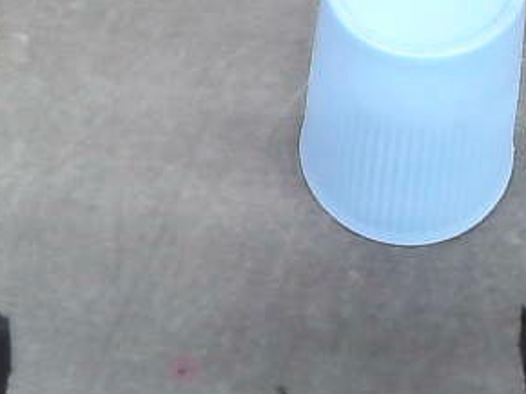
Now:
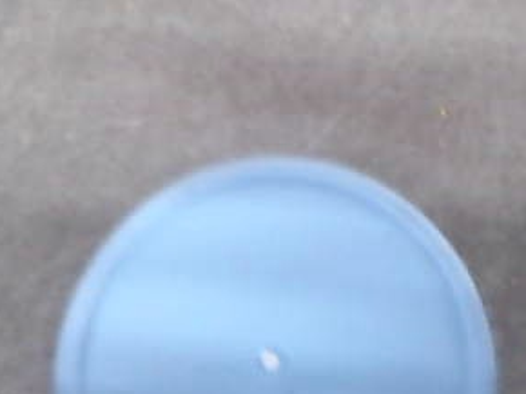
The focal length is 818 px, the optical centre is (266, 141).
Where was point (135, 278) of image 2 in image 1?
out of view
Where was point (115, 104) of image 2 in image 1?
out of view
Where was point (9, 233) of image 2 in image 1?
[204, 38]
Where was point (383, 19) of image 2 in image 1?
out of view
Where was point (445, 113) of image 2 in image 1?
out of view
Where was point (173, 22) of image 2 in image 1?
out of view
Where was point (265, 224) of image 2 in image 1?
out of view
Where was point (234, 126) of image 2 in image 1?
out of view
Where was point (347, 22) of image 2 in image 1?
out of view
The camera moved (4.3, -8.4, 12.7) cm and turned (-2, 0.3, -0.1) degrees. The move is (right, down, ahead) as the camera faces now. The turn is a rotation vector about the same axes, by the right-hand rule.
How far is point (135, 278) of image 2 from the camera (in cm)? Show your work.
Same point in image 1: out of view, so can't triangulate
Depth ≈ 11.0 cm
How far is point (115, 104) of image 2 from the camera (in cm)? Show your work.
Same point in image 1: out of view, so can't triangulate
Depth ≈ 24.8 cm
